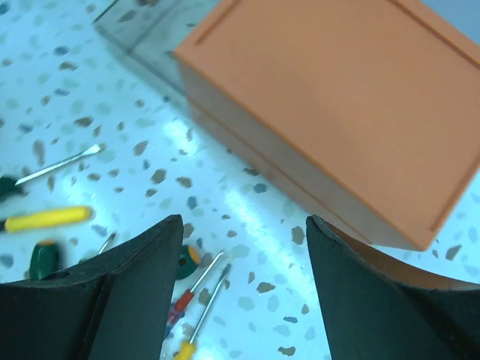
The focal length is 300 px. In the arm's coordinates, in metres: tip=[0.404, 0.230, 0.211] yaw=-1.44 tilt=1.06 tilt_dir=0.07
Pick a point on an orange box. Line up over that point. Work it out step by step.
Orange box: at (347, 97)
Going straight down, the gripper lands at: (228, 230)
Offset right in the picture ≈ 0.082 m
Offset up in the picture ≈ 0.093 m
Picture right, in the arm's axes = (cos(yaw), sin(yaw)) = (cos(-1.44), sin(-1.44)) = (0.130, -0.991)
Picture up, in the arm's axes = (-sin(yaw), cos(yaw)) = (0.991, 0.130)
Move = offset right · picture right + offset up · picture up = 0.082 · (0.130, -0.991) + 0.093 · (0.991, 0.130) = (0.103, -0.069) m
Target = tip + move = (0.404, 0.230) + (0.103, -0.069) = (0.507, 0.161) m
Length of the move = √(0.103² + (-0.069)²) = 0.124 m
Lined up already (within 0.02 m)? 0.124 ≥ 0.02, so no
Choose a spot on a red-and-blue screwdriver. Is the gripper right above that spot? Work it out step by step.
Red-and-blue screwdriver: at (177, 309)
Going straight down, the gripper lands at: (228, 230)
Offset right in the picture ≈ -0.054 m
Offset up in the picture ≈ -0.084 m
Picture right, in the arm's axes = (cos(yaw), sin(yaw)) = (cos(-1.44), sin(-1.44)) = (0.130, -0.991)
Picture up, in the arm's axes = (-sin(yaw), cos(yaw)) = (0.991, 0.130)
Move = offset right · picture right + offset up · picture up = -0.054 · (0.130, -0.991) + (-0.084) · (0.991, 0.130) = (-0.090, 0.043) m
Target = tip + move = (0.404, 0.230) + (-0.090, 0.043) = (0.314, 0.273) m
Length of the move = √((-0.090)² + 0.043²) = 0.100 m
Lined up (within 0.02 m)? 0.100 ≥ 0.02, so no
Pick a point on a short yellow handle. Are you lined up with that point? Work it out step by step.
Short yellow handle: at (67, 215)
Going straight down, the gripper lands at: (228, 230)
Offset right in the picture ≈ -0.175 m
Offset up in the picture ≈ 0.015 m
Picture right, in the arm's axes = (cos(yaw), sin(yaw)) = (cos(-1.44), sin(-1.44)) = (0.130, -0.991)
Picture up, in the arm's axes = (-sin(yaw), cos(yaw)) = (0.991, 0.130)
Move = offset right · picture right + offset up · picture up = -0.175 · (0.130, -0.991) + 0.015 · (0.991, 0.130) = (-0.008, 0.175) m
Target = tip + move = (0.404, 0.230) + (-0.008, 0.175) = (0.396, 0.405) m
Length of the move = √((-0.008)² + 0.175²) = 0.175 m
Lined up (within 0.02 m)? 0.175 ≥ 0.02, so no
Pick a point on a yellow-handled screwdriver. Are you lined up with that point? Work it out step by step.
Yellow-handled screwdriver: at (187, 349)
Going straight down, the gripper lands at: (228, 230)
Offset right in the picture ≈ -0.043 m
Offset up in the picture ≈ -0.126 m
Picture right, in the arm's axes = (cos(yaw), sin(yaw)) = (cos(-1.44), sin(-1.44)) = (0.130, -0.991)
Picture up, in the arm's axes = (-sin(yaw), cos(yaw)) = (0.991, 0.130)
Move = offset right · picture right + offset up · picture up = -0.043 · (0.130, -0.991) + (-0.126) · (0.991, 0.130) = (-0.130, 0.026) m
Target = tip + move = (0.404, 0.230) + (-0.130, 0.026) = (0.274, 0.256) m
Length of the move = √((-0.130)² + 0.026²) = 0.133 m
Lined up (within 0.02 m)? 0.133 ≥ 0.02, so no
